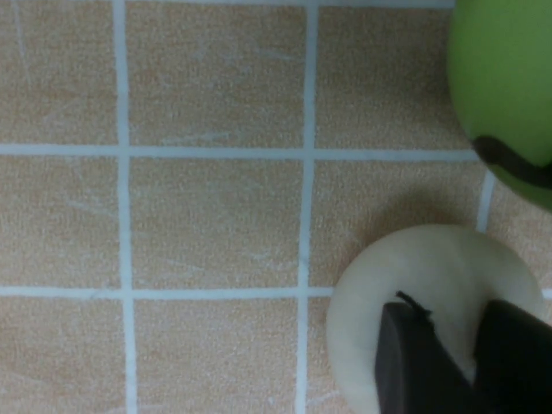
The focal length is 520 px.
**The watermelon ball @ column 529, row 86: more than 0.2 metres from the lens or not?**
no

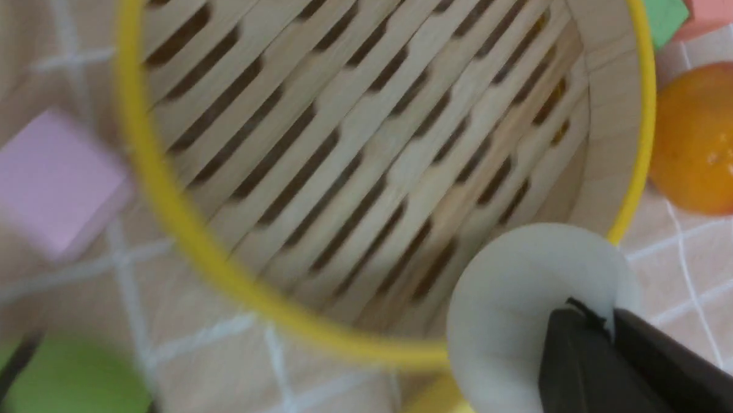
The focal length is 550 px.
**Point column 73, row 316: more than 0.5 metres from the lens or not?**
no

